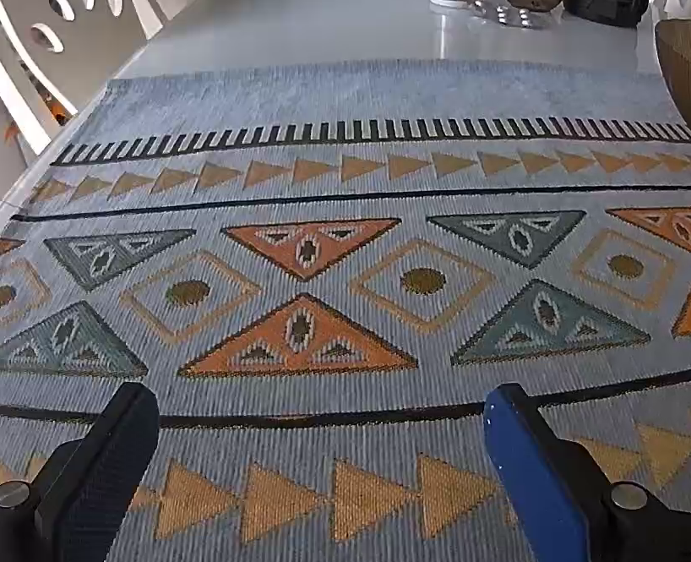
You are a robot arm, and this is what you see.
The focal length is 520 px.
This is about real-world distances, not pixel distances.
The distance separating pixel (323,491) and pixel (529,449) is roughly 7.7 cm.
Weighing pixel (305,36) against pixel (323,491) for camera distance, the nearer is pixel (323,491).
Along the camera's viewing axis, pixel (359,141) is 30.3 cm out.
The photo places pixel (95,368) at a depth of 18.1 cm.
